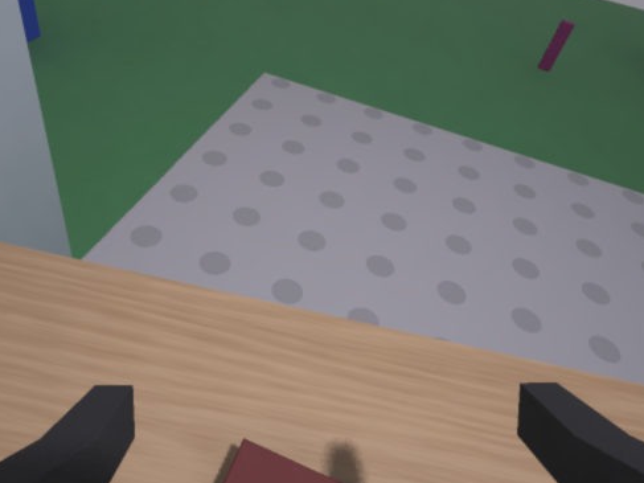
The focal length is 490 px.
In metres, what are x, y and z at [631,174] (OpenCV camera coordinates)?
(1.185, -0.262, 1.962)

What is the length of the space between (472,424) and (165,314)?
0.175m

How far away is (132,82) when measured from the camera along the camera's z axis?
5.730ft

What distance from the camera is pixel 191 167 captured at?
14.53 inches

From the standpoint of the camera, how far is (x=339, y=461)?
0.787 ft

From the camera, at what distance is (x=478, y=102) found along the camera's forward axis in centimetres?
215.8

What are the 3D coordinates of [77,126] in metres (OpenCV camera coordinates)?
(-0.775, -0.364, 1.506)

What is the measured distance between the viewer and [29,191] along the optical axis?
680 mm

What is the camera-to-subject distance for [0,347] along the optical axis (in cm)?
24.2

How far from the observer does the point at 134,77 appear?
5.819ft

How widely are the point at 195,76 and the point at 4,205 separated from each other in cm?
136.0

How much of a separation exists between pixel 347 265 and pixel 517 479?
0.488 ft

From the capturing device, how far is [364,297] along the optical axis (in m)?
0.314

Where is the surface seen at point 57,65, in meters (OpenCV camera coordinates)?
(-0.972, -0.646, 1.731)

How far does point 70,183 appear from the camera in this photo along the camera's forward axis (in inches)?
52.18
